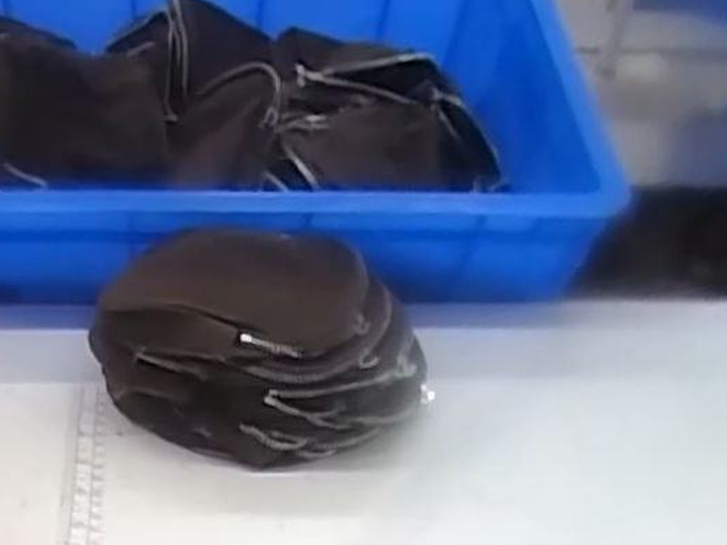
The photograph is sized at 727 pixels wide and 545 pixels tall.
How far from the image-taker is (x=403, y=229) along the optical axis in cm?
65.3

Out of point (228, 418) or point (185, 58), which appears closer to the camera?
point (228, 418)

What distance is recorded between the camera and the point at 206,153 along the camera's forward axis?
701mm

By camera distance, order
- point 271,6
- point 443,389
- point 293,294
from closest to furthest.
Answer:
point 293,294
point 443,389
point 271,6

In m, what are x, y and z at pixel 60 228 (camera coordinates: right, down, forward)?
(-0.194, -0.029, 0.601)

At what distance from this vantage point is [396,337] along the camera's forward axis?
52.6 cm

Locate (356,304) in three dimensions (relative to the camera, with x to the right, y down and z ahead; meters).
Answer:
(-0.006, 0.018, 0.530)

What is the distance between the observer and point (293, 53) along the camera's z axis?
0.797 m

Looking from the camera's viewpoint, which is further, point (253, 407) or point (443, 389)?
point (443, 389)

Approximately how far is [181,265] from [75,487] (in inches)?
6.06

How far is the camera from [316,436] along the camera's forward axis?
19.45 inches

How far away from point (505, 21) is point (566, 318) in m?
0.296

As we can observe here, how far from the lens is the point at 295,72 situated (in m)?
0.785

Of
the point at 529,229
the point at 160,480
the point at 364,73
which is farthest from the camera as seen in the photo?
the point at 364,73

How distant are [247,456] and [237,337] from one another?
0.061 m

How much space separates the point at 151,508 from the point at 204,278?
145 millimetres

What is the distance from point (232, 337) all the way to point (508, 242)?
0.260 m

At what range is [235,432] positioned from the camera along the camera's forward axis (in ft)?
1.578

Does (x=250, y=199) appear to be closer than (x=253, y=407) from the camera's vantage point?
No

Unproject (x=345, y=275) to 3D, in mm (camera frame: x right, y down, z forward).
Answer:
(-12, 2, 545)

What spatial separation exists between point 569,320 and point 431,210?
13.1 cm

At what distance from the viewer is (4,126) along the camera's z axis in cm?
70.1

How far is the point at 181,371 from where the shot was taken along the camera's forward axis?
475 mm
